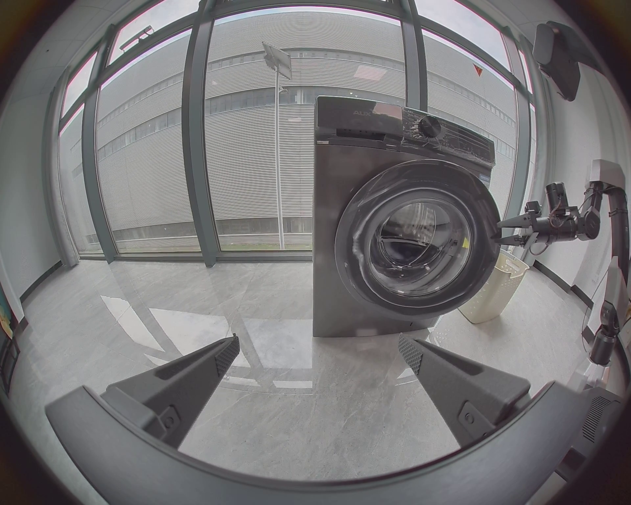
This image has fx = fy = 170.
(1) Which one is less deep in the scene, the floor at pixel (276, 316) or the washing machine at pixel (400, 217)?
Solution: washing machine
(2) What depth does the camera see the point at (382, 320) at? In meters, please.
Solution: 0.636
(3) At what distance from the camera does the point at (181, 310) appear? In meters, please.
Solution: 0.774
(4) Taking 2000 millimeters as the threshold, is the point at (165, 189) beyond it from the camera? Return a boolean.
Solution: False
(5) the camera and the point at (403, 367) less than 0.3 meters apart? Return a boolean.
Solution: False
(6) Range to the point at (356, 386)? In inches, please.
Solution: 19.6
